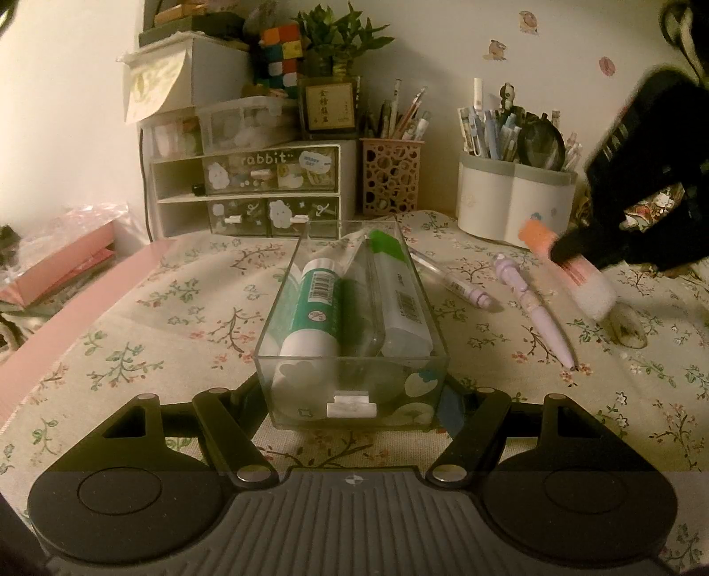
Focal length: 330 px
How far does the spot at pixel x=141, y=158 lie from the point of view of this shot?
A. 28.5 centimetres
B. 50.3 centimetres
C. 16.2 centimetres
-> A.
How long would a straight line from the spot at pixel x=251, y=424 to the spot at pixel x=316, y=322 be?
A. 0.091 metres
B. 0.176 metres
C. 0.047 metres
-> C.
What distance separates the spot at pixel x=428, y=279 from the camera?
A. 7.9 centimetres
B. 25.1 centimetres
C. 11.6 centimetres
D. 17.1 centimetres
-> B.
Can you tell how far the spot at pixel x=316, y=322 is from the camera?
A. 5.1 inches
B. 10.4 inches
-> A.
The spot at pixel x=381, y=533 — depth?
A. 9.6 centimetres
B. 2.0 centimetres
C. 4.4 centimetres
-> C.
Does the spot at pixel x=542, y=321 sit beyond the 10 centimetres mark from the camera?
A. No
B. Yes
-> B.
